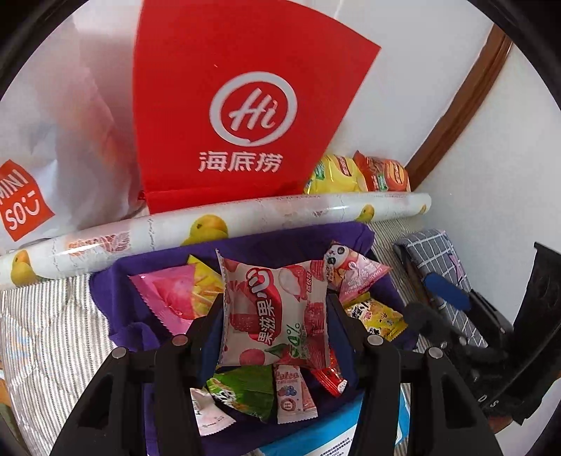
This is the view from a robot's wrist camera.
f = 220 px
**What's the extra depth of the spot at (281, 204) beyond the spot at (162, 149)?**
7.9 cm

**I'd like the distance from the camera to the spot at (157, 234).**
19.1 cm

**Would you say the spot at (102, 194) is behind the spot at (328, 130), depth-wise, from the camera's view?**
No

